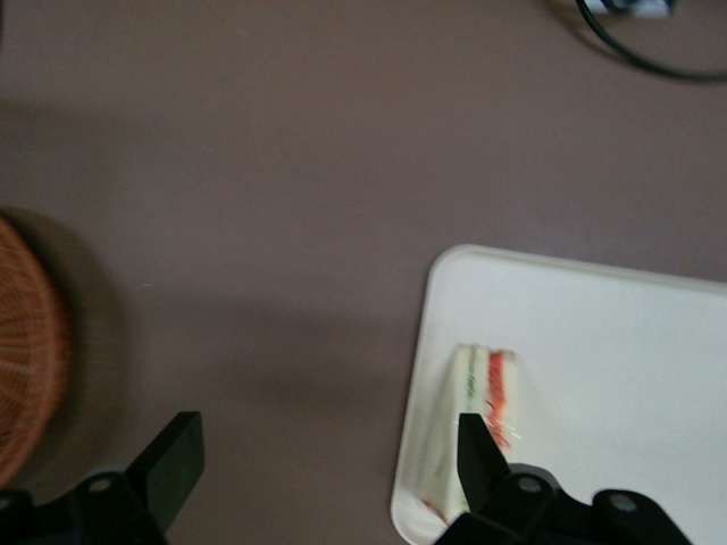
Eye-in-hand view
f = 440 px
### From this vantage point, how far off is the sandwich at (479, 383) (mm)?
355 mm

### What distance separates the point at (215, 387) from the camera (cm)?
40.7 cm

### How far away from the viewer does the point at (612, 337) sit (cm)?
37.4 cm

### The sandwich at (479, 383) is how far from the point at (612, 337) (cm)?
12.5 cm

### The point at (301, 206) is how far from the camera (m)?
0.402 m

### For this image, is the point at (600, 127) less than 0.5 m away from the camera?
yes

